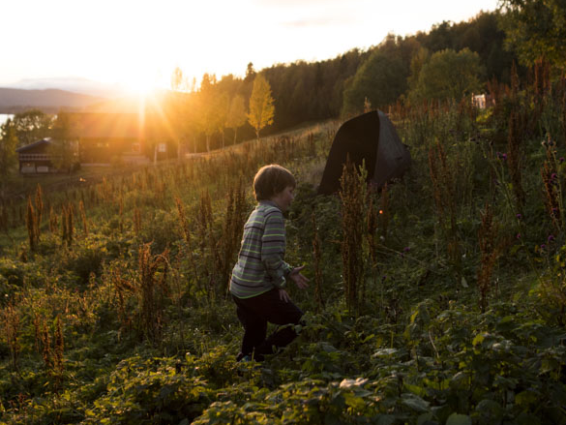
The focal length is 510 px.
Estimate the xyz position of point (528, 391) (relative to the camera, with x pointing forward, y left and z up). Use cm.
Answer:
(220, -108, -78)

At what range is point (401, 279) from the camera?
5235 mm

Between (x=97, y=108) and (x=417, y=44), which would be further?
(x=97, y=108)

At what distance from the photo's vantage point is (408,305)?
15.1 ft

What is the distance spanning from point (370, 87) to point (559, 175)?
148 ft

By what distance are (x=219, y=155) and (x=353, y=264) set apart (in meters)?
14.5

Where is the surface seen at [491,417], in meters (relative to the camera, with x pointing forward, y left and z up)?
(2.09, -0.86, -0.84)

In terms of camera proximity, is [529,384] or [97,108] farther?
[97,108]

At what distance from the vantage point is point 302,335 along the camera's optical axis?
454 cm

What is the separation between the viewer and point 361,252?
4.58m

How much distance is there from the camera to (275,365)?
13.5 ft

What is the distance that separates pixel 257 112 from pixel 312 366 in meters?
29.9

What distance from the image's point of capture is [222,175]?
13780mm

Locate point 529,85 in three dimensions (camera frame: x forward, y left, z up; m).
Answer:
(9.14, -4.66, 2.39)

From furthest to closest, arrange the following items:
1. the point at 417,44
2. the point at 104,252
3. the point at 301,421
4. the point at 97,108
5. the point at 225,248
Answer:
the point at 97,108 → the point at 417,44 → the point at 104,252 → the point at 225,248 → the point at 301,421

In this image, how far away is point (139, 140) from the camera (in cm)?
6249

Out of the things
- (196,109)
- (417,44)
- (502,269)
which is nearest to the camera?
(502,269)

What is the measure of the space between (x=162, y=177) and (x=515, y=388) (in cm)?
1488

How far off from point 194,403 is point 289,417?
122 centimetres

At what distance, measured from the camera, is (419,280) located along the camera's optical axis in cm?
511

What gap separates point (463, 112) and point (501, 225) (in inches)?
174

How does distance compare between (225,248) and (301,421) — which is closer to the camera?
(301,421)

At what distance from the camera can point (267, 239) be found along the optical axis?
163 inches
